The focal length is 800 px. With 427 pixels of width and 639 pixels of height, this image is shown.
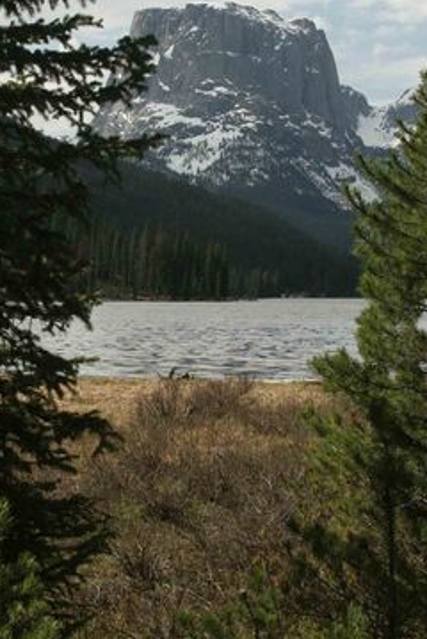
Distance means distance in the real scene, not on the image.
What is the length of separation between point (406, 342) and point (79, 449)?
932cm

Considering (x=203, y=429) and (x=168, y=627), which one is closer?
(x=168, y=627)

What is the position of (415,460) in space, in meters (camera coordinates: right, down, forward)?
(1.48, 1.02, 6.05)

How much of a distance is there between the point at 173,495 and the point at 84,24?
6.64m

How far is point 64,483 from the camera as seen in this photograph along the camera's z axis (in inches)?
459

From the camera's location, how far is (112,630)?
286 inches

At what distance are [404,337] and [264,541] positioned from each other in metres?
3.49

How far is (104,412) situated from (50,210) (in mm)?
11935

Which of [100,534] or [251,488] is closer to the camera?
[100,534]

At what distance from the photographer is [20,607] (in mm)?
3192

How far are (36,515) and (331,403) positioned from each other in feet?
37.8

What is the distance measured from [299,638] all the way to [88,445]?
26.6 ft

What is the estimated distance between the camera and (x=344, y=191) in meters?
6.20

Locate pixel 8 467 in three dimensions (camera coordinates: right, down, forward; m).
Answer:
(-1.52, 1.08, 6.06)

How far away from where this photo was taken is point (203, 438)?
1464 cm

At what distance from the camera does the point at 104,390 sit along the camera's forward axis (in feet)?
70.4

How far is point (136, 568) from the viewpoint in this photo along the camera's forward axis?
8.39 m

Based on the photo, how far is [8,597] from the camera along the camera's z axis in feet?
10.8

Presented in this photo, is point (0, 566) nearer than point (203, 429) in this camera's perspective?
Yes

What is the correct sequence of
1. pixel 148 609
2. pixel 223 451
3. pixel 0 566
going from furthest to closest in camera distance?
1. pixel 223 451
2. pixel 148 609
3. pixel 0 566

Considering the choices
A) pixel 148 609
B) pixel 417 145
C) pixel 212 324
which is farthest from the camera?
pixel 212 324

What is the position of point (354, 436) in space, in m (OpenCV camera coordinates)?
(1.02, 0.84, 5.96)

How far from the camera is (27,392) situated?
6156 millimetres
